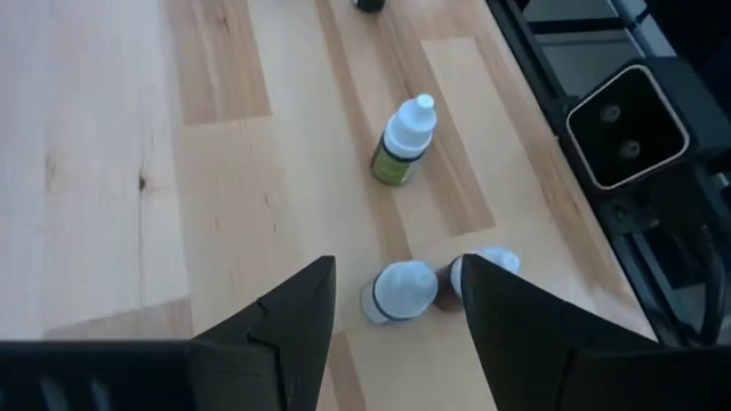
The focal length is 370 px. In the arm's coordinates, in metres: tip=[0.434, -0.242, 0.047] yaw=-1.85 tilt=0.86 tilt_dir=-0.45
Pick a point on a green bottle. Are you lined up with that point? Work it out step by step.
Green bottle: pixel (402, 140)
Where the gripper would land, going straight down: (399, 276)
Offset right in the image ≈ 0.004 m
Offset up in the image ≈ 0.053 m
Image right, in the arm's axes = (cos(yaw), sin(yaw)) = (cos(-1.85), sin(-1.85)) = (-0.276, -0.961)
Image up, in the arm's axes = (-sin(yaw), cos(yaw)) = (0.961, -0.276)
Move = offset right × image right + offset up × image up = 0.004 × (-0.276, -0.961) + 0.053 × (0.961, -0.276) = (0.050, -0.018) m
New position = tip + move = (0.434, -0.242) + (0.050, -0.018) = (0.484, -0.260) m
Distance to move = √(0.050² + (-0.018)²) = 0.053 m
Lined up (within 0.02 m)? 0.053 ≥ 0.02, so no
